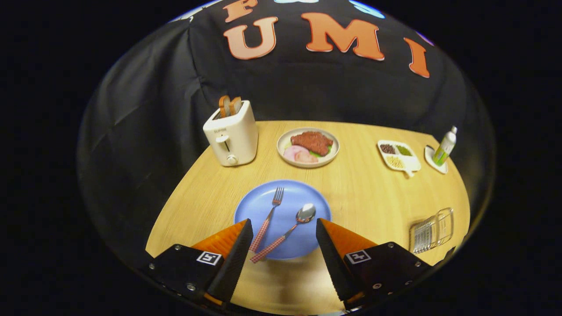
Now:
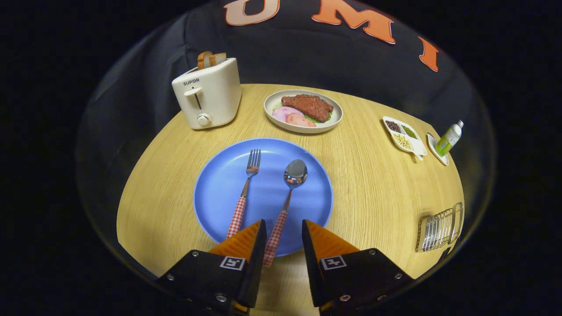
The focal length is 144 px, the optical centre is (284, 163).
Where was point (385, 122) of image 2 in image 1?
[380, 146]
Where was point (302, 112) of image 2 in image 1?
[307, 149]
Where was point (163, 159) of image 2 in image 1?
[199, 189]
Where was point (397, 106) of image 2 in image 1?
[396, 123]
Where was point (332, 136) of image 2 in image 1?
[331, 167]
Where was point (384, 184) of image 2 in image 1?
[374, 201]
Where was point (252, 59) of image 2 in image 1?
[262, 95]
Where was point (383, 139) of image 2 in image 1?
[377, 163]
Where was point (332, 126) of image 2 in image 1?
[331, 158]
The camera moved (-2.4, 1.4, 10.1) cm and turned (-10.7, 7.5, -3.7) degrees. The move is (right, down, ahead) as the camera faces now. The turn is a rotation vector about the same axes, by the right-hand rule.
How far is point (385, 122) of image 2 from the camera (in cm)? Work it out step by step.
Match in image 1: (380, 146)
Lens distortion: too large to triangulate
Depth by eye ~ 33.9 cm
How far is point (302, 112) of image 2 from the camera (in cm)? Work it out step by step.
Match in image 1: (307, 149)
Lens distortion: too large to triangulate
Depth by eye ~ 33.6 cm
